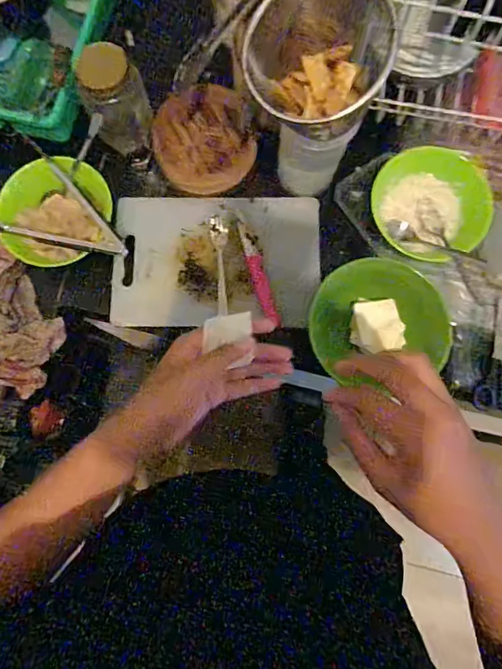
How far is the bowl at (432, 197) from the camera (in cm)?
59.8
